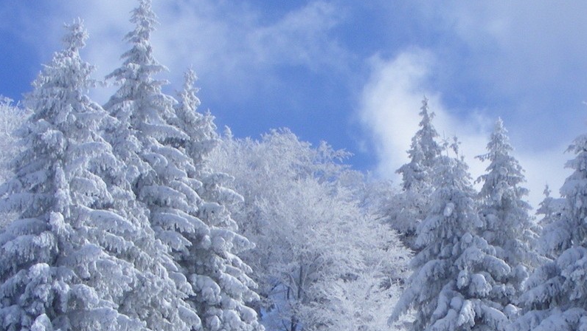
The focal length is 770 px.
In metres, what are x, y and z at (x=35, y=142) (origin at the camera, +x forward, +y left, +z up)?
(23.66, 7.22, 0.56)

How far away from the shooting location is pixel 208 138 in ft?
114

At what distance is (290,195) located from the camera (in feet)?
137

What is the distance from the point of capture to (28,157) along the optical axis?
78.6ft

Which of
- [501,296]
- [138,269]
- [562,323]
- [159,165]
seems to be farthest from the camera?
[159,165]

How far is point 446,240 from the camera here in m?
22.8

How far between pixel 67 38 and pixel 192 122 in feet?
33.7

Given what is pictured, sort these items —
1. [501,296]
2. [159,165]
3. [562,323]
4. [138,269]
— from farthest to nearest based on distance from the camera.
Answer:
[159,165], [138,269], [501,296], [562,323]

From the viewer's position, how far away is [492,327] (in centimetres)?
2098

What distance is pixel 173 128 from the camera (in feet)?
102

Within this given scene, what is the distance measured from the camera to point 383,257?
41.7 m

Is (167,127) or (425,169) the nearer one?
(167,127)

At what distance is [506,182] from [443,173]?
6.32 feet

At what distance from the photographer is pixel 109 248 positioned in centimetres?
2456

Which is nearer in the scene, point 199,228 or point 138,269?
point 138,269

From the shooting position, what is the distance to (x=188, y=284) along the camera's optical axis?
28929mm

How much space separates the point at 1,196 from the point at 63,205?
21.6 feet

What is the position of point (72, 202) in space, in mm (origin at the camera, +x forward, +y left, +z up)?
(22911, 6097, -1111)

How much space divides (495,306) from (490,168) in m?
4.27

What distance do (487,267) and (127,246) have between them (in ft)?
35.7

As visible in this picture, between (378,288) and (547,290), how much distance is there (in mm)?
26605

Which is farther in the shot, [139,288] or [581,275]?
[139,288]

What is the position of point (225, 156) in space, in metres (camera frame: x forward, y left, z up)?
(45.87, 3.80, 0.47)
